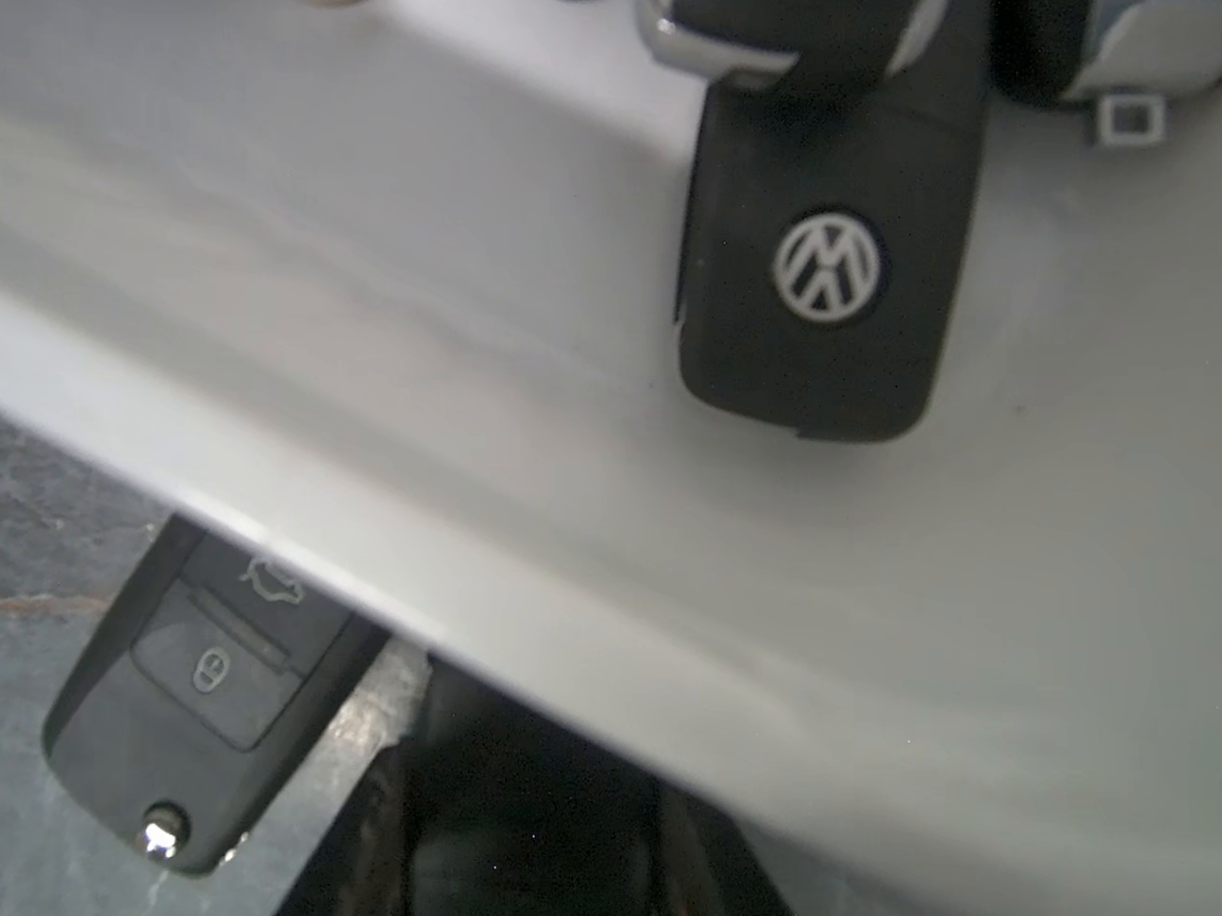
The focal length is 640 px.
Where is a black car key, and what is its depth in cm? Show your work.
Position in the image: (223, 661)
Edge pixels: (95, 633), (298, 763)
Size in the image = sqrt((298 - 95)**2 + (763 - 633)**2) = 241 px
Physical size ~ 3.3 cm
Distance = focal length * physical size / size in the image = 640 * 3.3 / 241 = 8.8 cm
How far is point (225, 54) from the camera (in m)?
0.10
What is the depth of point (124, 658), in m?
0.09
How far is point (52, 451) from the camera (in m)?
0.11
